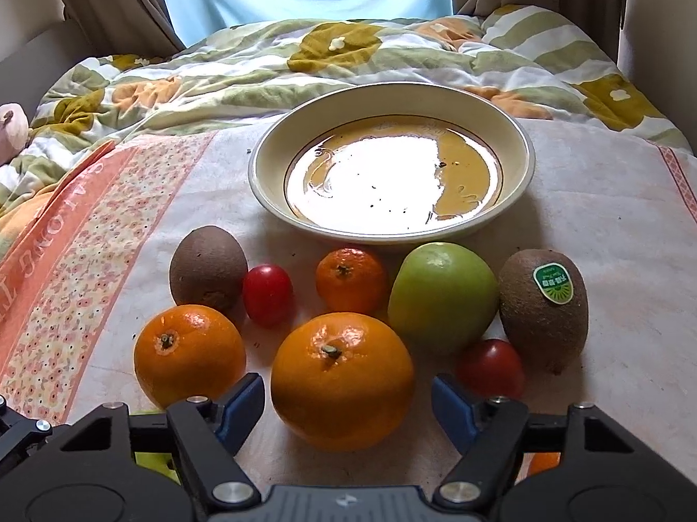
The estimated distance from the large orange at pixel (342, 372) to the empty cream plate at pixel (391, 104) is 26.7 cm.
The real width of the large orange is roughly 6.0 cm.
As the crow flies, the stickered kiwi at pixel (544, 308) to the small mandarin at pixel (351, 280) is 9.4 cm.
